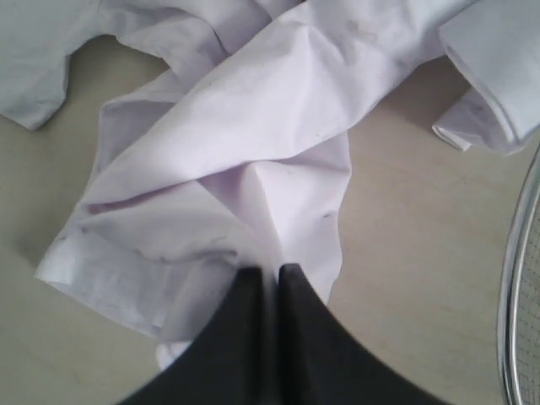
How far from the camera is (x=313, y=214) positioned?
24.8 cm

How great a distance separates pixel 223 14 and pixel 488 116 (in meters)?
0.180

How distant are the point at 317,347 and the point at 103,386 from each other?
0.863 ft

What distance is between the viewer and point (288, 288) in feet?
0.328

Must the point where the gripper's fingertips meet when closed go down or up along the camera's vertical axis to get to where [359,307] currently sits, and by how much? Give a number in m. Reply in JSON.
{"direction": "down", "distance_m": 0.040}

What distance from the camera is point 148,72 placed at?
313mm

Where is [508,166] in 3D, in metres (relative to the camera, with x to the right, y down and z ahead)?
(0.138, -0.011, 0.243)

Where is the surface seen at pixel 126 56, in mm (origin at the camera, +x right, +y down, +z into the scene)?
(-109, -98, 320)

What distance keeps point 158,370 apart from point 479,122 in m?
0.245

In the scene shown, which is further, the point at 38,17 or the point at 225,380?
the point at 38,17

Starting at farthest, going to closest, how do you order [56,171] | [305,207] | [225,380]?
1. [56,171]
2. [305,207]
3. [225,380]

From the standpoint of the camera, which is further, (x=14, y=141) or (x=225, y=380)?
(x=14, y=141)

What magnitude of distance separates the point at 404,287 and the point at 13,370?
0.281 metres

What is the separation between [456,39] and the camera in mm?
190

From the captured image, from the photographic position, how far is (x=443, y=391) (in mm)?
233

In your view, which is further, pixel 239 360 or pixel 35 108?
pixel 35 108

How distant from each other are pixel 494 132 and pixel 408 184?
6.3 centimetres

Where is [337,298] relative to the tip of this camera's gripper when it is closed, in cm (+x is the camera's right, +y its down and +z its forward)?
(4.1, 3.5, 13.5)

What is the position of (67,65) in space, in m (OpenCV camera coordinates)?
(-0.157, -0.093, 0.326)

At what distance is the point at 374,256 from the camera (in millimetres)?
253

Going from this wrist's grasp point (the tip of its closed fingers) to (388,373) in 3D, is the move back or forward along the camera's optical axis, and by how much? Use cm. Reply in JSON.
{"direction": "back", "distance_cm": 5.2}

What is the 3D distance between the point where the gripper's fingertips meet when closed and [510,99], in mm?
132

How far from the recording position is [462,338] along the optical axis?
0.771 ft

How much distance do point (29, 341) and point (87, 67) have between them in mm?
209

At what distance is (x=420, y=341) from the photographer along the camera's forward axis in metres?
0.240

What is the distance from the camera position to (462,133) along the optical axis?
0.225 m

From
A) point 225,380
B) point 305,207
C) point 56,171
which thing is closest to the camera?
point 225,380
